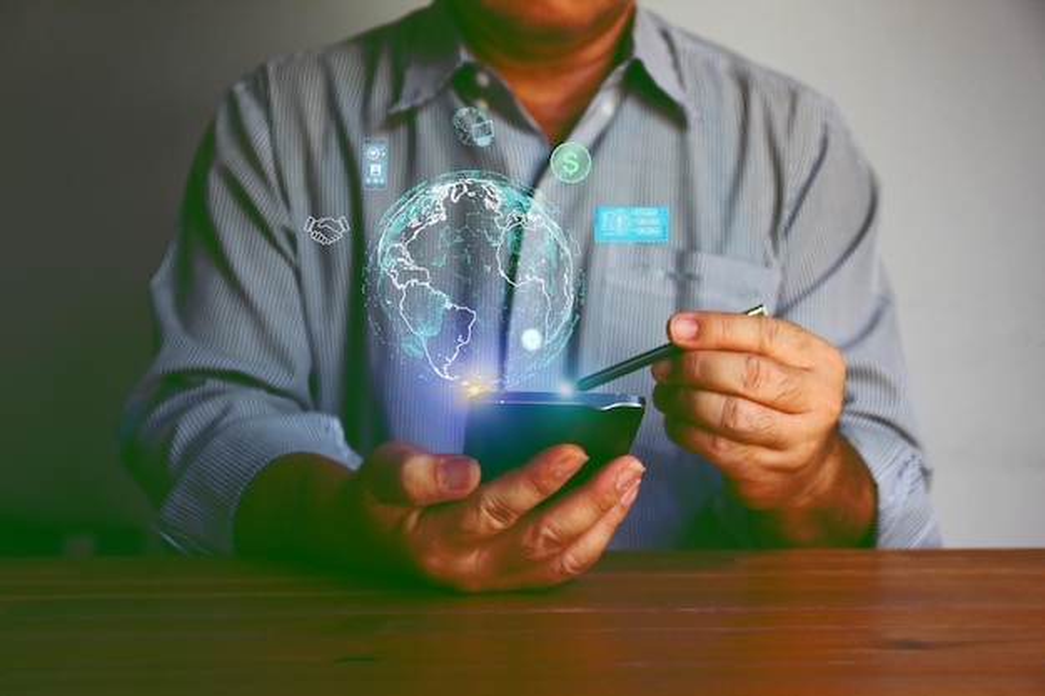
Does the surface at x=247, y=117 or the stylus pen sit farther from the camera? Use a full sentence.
Of the pair the surface at x=247, y=117 and the stylus pen, the one farther out is the surface at x=247, y=117.
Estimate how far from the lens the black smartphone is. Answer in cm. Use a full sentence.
The black smartphone sits 83.2 centimeters from the camera.
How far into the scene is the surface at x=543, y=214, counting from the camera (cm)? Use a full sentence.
The distance between the lens and the surface at x=543, y=214 is 109.1 centimeters.
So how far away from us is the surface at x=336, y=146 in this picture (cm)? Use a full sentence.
The distance between the lens and the surface at x=336, y=146 is 112.3 centimeters.
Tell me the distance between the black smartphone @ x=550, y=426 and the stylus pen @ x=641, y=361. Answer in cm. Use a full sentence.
The black smartphone @ x=550, y=426 and the stylus pen @ x=641, y=361 sit about 10.0 centimeters from each other.
